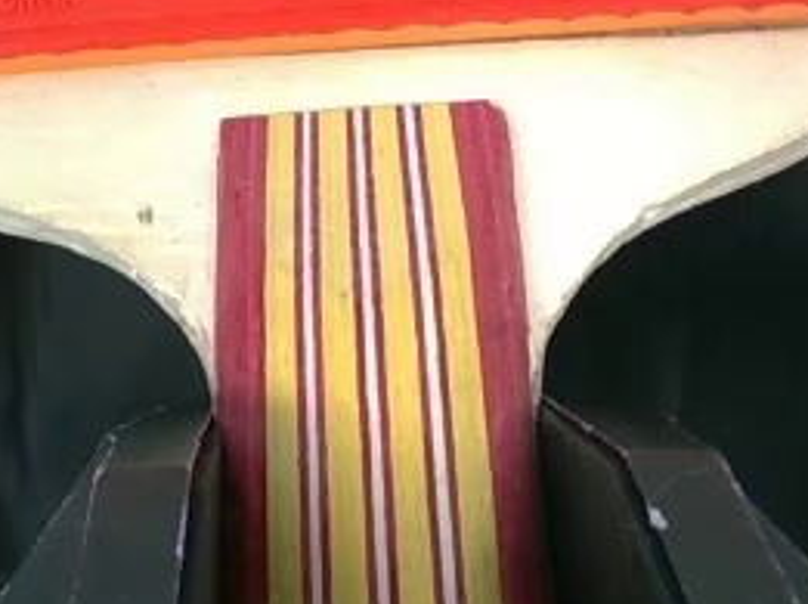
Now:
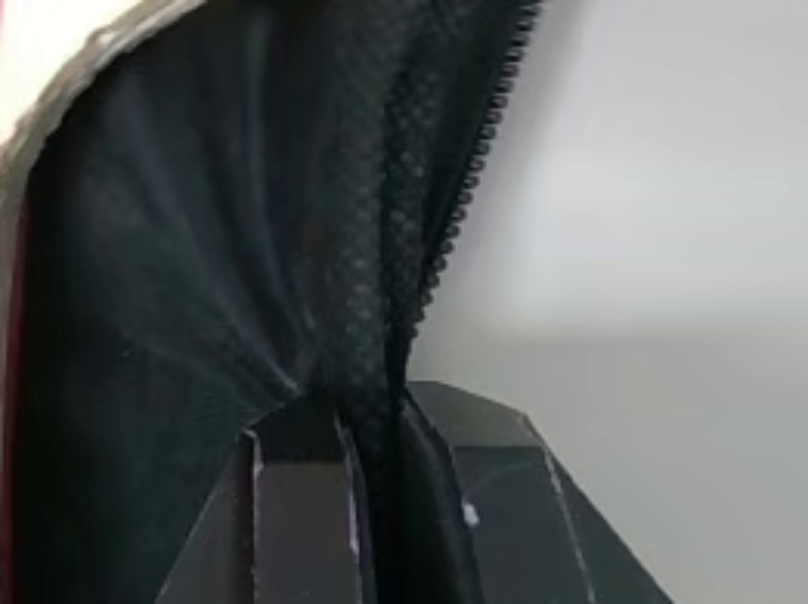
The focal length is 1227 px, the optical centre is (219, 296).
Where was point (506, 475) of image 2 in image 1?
on the gripper
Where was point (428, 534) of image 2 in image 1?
on the gripper
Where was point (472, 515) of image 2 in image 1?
on the gripper
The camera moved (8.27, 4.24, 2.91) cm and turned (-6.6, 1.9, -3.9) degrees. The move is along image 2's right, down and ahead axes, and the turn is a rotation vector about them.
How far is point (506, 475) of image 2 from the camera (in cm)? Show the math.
In image 1: it moves with the camera, so can't triangulate
Depth ≈ 7.7 cm
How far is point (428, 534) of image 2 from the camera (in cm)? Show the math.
In image 1: it moves with the camera, so can't triangulate
Depth ≈ 7.6 cm
